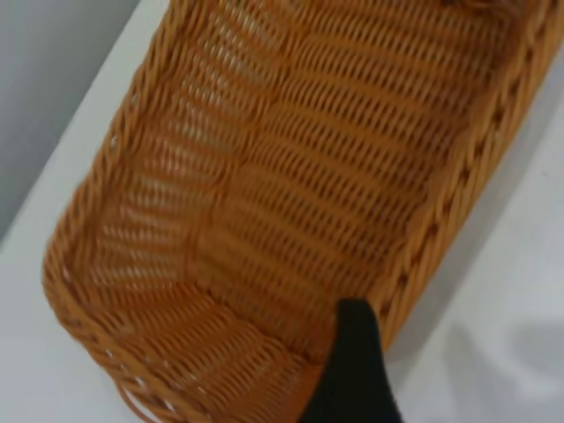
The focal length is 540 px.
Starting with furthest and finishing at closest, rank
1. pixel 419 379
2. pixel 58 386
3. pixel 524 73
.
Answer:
pixel 58 386 > pixel 419 379 > pixel 524 73

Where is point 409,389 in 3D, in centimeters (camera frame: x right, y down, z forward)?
(6.5, 9.2, 29.1)

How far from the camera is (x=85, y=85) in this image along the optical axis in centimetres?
48.5

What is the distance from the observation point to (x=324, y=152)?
0.33 m

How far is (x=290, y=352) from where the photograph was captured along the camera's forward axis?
1.039ft

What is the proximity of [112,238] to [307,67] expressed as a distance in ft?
0.53

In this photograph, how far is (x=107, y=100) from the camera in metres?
0.44

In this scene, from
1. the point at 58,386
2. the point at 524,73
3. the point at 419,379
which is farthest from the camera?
the point at 58,386

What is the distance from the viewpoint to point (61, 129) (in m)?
0.49

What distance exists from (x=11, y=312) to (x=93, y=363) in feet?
0.34

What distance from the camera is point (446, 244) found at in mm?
214

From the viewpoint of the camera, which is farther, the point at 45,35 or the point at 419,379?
the point at 45,35

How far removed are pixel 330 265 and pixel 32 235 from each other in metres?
0.27

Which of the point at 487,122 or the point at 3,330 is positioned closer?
the point at 487,122

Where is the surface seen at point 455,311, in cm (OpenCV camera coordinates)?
(8.9, 5.0, 28.9)

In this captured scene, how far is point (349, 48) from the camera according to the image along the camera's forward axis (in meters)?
0.33

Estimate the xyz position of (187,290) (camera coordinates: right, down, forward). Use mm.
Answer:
(-65, 47, 350)

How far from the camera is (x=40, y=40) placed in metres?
0.45

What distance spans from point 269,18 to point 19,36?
0.730 feet

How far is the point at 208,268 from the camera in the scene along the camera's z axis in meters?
0.35

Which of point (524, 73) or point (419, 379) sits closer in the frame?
point (524, 73)

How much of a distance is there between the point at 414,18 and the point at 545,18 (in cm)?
11.7

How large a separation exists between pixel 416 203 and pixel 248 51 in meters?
0.14
